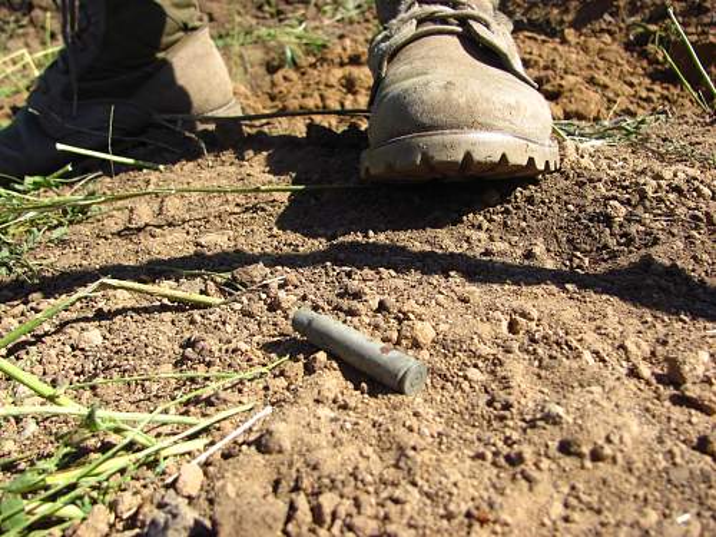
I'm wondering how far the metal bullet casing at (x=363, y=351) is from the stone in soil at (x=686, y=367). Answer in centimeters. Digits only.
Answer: 12
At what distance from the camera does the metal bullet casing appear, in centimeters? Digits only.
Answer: 45
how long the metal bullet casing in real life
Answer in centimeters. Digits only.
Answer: 5
